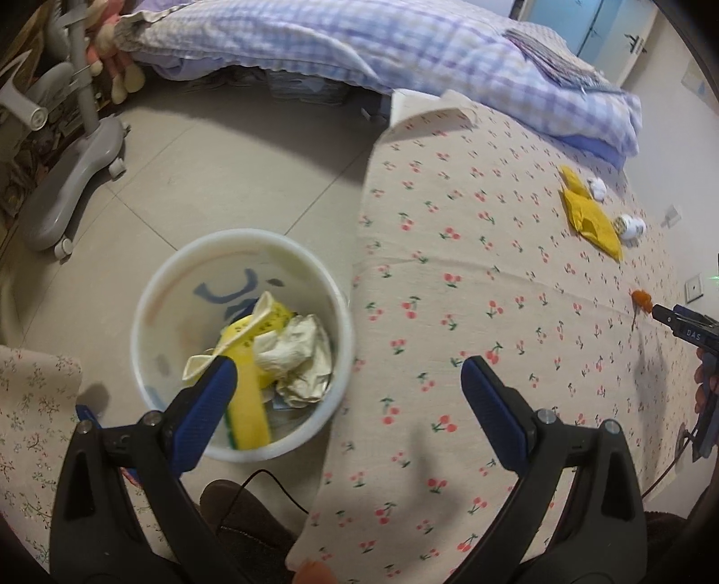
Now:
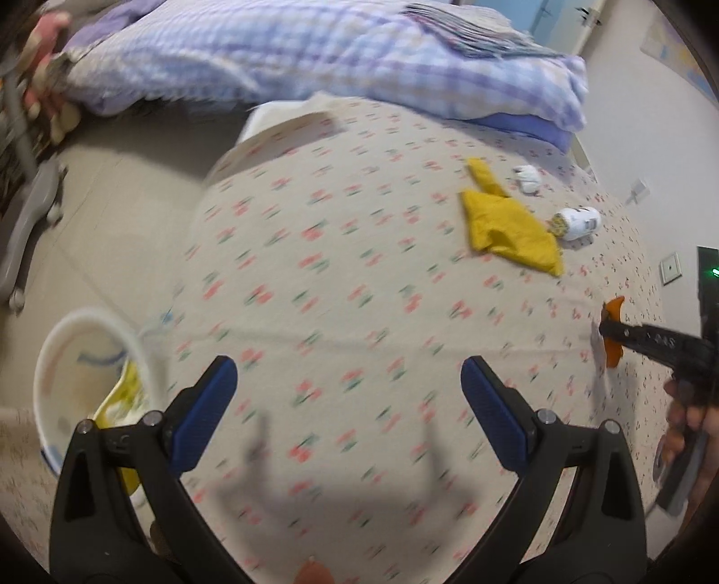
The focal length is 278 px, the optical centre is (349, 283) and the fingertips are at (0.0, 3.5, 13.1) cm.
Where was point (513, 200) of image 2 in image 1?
[594, 201]
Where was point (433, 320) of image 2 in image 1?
[557, 272]
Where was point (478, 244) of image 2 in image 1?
[576, 227]
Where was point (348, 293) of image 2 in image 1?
[509, 243]
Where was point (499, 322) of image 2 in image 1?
[590, 283]
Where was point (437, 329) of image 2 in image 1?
[560, 278]
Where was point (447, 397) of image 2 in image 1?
[567, 326]
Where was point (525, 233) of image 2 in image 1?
[601, 226]
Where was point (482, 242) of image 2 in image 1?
[578, 226]
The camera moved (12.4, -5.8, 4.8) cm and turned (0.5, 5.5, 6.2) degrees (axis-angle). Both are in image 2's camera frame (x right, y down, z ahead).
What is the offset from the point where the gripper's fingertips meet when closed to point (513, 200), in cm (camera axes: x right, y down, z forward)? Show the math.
In image 1: (594, 201)
Lens distortion: too large to triangulate
Depth by eye ≈ 22.9 cm
Right of the camera ≈ 16.1 cm
Down from the camera ≈ -8.2 cm
From the fingertips = (right, down, depth) - fingertips = (16.1, -8.2, 22.9) - (0.0, 3.5, 13.1) = (16.1, -11.7, 9.8) cm
Is that point where the fingertips would close? no
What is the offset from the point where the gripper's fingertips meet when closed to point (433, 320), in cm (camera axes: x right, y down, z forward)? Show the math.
In image 1: (557, 272)
Lens distortion: too large to triangulate
Depth by eye ≈ 19.3 cm
Right of the camera ≈ 6.1 cm
Down from the camera ≈ 2.7 cm
From the fingertips = (right, down, depth) - fingertips = (6.1, 2.7, 19.3) - (0.0, 3.5, 13.1) = (6.1, -0.8, 6.2) cm
Is that point where the fingertips would close? no
